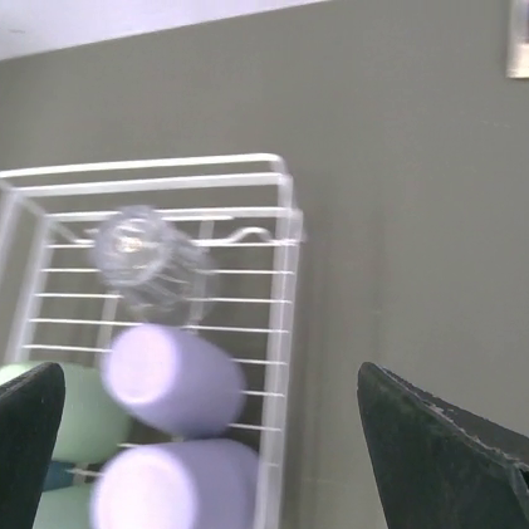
If the gripper moved right, as seen from its wrist camera, would that carry it toward the green cup @ (x=94, y=424)?
A. yes
B. no
B.
For a person standing where the camera is and facing the same way, which hand, right or left, is farther from the green cup @ (x=94, y=424)?
A. left
B. right
B.
